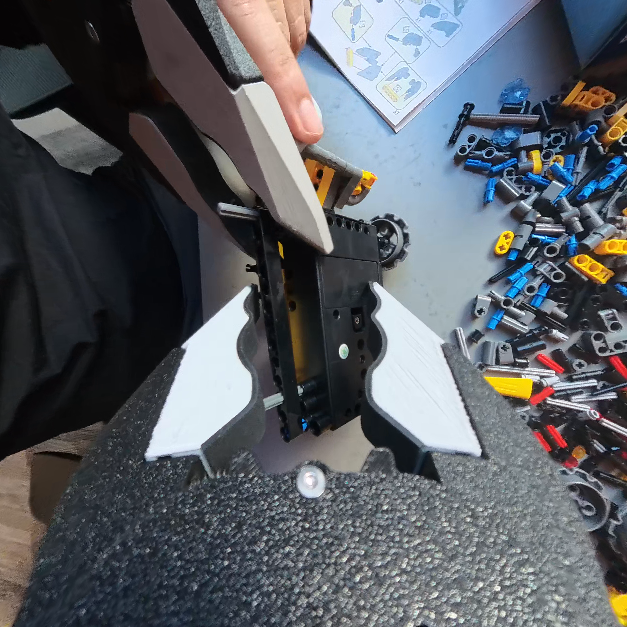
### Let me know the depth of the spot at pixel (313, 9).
0.200 metres

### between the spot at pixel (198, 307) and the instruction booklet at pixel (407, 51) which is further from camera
the spot at pixel (198, 307)

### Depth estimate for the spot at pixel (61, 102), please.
0.335 metres

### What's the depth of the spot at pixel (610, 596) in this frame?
0.168 metres

